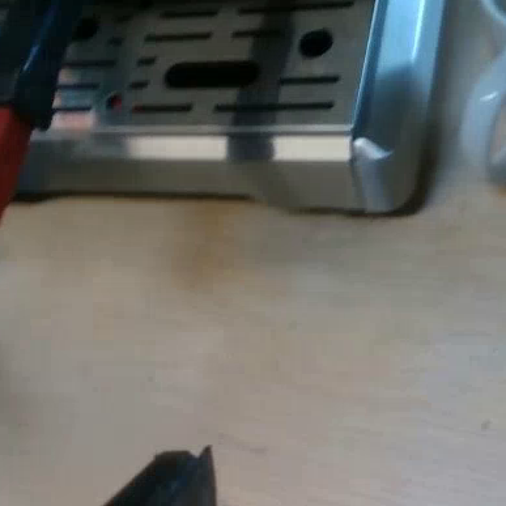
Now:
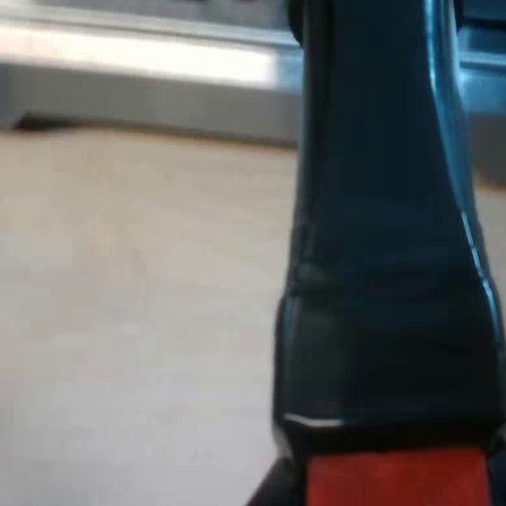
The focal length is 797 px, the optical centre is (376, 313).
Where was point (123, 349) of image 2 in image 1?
[67, 324]
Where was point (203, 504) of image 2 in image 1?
[96, 413]
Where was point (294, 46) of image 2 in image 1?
[139, 134]
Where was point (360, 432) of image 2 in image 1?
moved
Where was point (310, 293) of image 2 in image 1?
moved
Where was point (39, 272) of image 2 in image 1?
[31, 282]
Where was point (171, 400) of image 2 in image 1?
[89, 353]
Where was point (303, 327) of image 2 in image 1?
moved
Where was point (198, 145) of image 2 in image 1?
[125, 202]
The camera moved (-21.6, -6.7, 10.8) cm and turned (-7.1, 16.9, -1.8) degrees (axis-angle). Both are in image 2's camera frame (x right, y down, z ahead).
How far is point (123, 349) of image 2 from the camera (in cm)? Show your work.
Match in image 1: (67, 324)
Lens distortion: small
Corrected for the turn = (67, 324) rotated by (7.1, -16.9, 1.8) degrees = (-251, 201)
Shift in x = -251 - 123 = -374 px
Pixels from centre = -251 - 376 = -627 px
Depth = (focal length × move right - pixels from centre × move ahead) / shift = (797 × (-21.6) - (-627) × 10.8) / (-374) = (-17215.2 - (-6771.6)) / (-374) = -10443.6 / (-374) = 27.9 cm
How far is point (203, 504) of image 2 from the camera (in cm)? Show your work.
Match in image 1: (96, 413)
Lens distortion: small
Corrected for the turn = (96, 413) rotated by (7.1, -16.9, 1.8) degrees = (-207, 307)
Shift in x = -207 - 203 = -410 px
Pixels from centre = -207 - 376 = -583 px
Depth = (focal length × move right - pixels from centre × move ahead) / shift = (797 × (-21.6) - (-583) × 10.8) / (-410) = (-17215.2 - (-6296.4)) / (-410) = -10918.8 / (-410) = 26.6 cm
